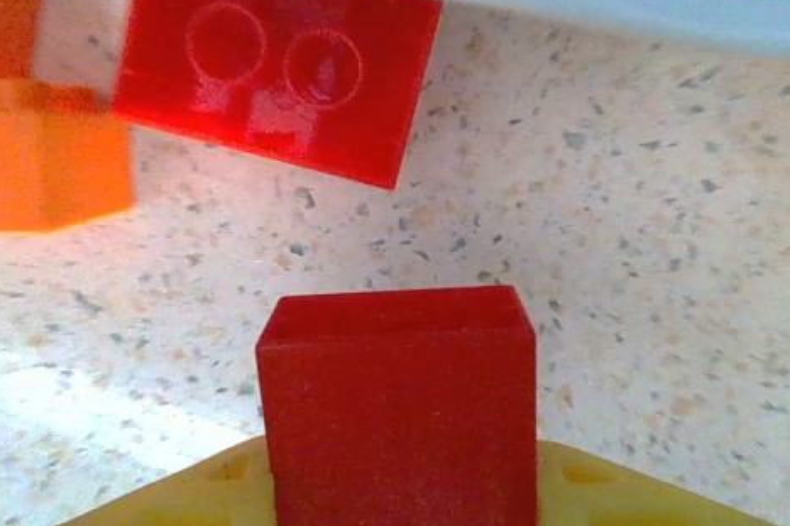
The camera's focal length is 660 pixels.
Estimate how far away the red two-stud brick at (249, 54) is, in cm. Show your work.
Physical span ≈ 4.7 cm
Endpoints: (127, 25), (418, 96)
Span in the image = √((418 - 127)² + (96 - 25)²) = 300 px
Distance = focal length · physical span / span in the image = 660 · 4.7 / 300 = 10.3 cm
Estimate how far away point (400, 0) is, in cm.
10.1
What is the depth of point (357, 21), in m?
0.103
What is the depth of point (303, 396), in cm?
7.4
